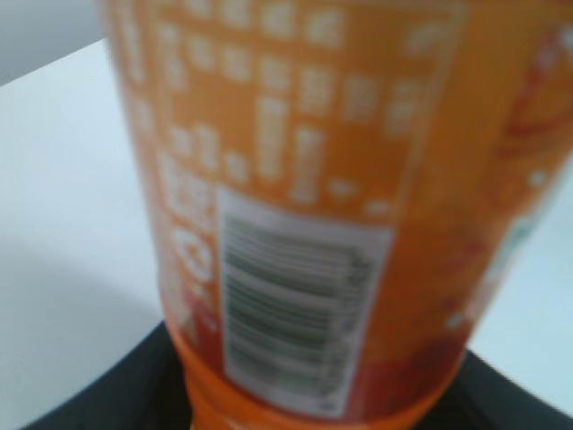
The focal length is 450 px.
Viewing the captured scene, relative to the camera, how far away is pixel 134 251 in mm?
228

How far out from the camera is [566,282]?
0.23 metres

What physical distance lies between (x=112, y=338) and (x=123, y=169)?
0.392ft

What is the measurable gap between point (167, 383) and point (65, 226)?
0.18 metres

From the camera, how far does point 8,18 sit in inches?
15.55

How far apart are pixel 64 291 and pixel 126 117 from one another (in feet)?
0.50

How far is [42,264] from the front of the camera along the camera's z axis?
0.22 metres

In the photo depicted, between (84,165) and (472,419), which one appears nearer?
(472,419)

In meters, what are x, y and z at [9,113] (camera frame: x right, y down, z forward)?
(-0.192, -0.071, 0.311)

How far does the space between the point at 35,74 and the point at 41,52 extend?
84 mm

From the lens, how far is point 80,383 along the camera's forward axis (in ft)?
0.58

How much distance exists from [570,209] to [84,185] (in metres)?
0.28

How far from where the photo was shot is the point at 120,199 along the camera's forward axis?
0.26 meters

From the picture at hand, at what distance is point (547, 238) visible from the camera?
247 millimetres

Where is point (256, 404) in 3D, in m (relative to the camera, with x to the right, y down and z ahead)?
(-0.004, 0.026, 0.062)

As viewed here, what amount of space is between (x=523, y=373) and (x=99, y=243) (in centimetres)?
20.4

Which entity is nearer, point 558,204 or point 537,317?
point 537,317

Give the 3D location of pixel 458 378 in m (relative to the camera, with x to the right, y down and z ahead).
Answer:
(0.030, 0.029, 0.080)

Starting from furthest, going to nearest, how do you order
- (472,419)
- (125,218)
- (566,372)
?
(125,218) → (566,372) → (472,419)

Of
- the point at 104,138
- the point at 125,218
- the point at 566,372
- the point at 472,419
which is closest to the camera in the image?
the point at 472,419

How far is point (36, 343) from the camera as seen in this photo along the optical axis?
0.614 feet

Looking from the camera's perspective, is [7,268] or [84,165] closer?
[7,268]

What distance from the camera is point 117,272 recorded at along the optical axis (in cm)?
21.7
